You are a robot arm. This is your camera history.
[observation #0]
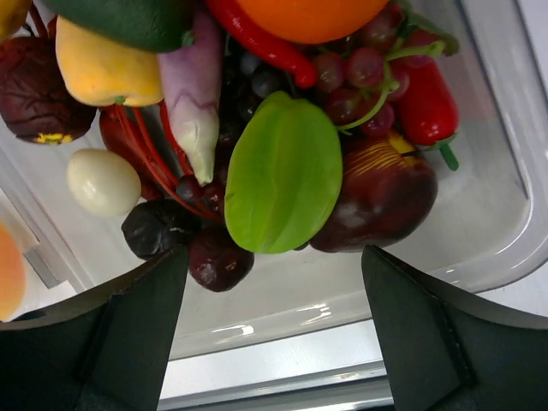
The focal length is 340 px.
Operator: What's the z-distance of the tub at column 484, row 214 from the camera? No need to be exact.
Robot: Roughly 8 inches.
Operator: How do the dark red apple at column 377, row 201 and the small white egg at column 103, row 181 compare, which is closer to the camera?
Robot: The dark red apple.
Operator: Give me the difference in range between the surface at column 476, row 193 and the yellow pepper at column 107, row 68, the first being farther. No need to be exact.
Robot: Roughly 1 inch.
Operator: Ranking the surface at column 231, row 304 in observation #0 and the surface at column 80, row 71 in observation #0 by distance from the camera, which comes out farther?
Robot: The surface at column 231, row 304 in observation #0.
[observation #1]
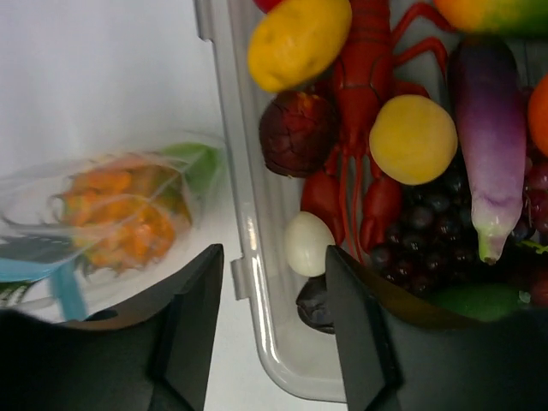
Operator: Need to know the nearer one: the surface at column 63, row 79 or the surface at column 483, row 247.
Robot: The surface at column 483, row 247.
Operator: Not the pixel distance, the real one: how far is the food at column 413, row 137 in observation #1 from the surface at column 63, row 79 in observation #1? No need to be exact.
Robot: Roughly 17 inches.
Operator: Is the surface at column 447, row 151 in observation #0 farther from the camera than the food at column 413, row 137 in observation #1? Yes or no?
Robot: No.
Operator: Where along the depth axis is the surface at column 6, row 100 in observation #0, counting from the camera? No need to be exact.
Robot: Roughly 8 inches.
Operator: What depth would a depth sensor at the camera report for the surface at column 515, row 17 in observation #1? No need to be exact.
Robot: Roughly 9 inches.
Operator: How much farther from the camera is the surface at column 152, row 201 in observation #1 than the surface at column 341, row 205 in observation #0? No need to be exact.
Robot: 3 inches.
